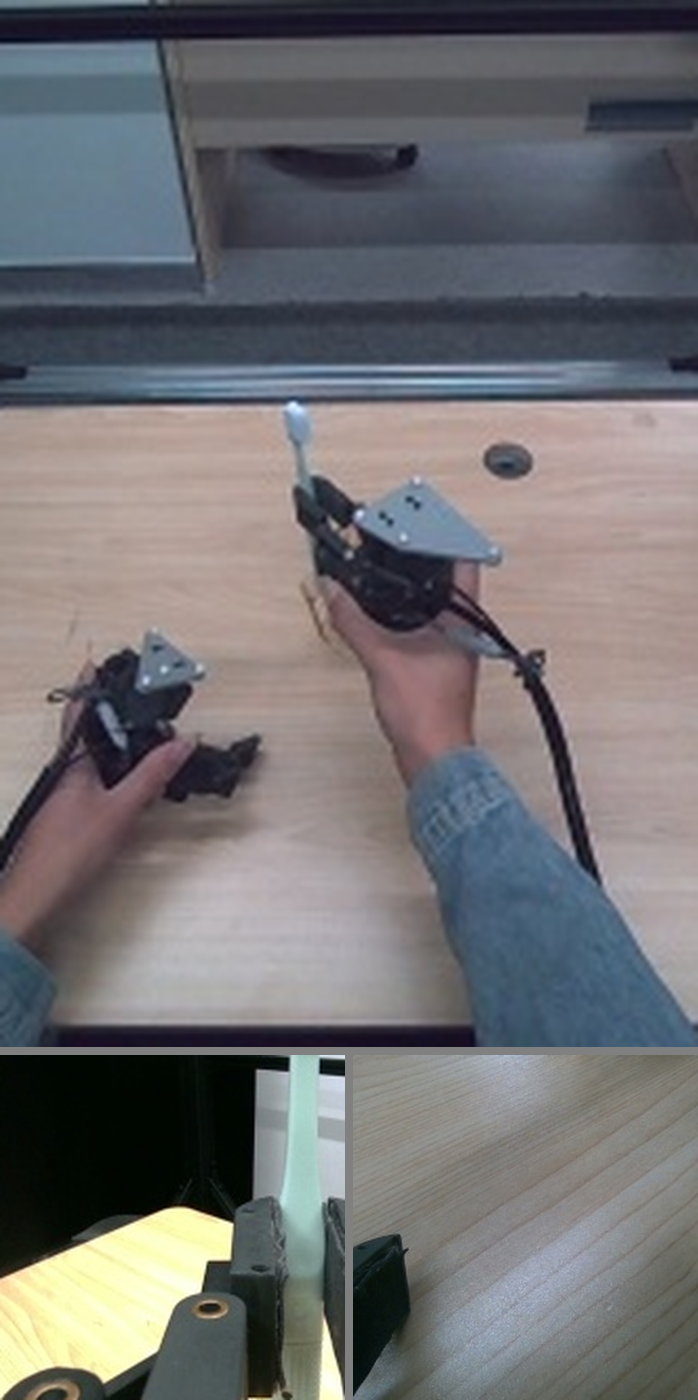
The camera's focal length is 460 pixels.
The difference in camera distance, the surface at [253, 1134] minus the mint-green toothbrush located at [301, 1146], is 156.9 centimeters.
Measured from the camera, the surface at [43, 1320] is 40.2 centimeters away.
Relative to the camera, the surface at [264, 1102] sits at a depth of 161.7 centimeters.
